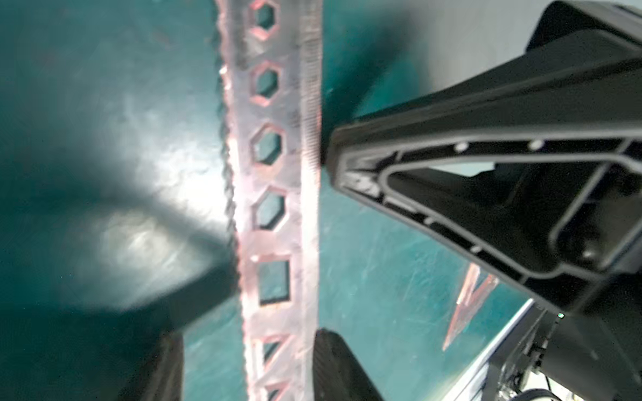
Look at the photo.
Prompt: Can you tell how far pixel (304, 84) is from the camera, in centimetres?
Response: Roughly 9.7 centimetres from the viewpoint.

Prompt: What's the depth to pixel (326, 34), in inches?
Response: About 3.8 inches from the camera.

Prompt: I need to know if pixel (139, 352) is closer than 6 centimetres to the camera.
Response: Nope

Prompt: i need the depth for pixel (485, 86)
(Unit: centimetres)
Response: I'd say 10.6 centimetres.

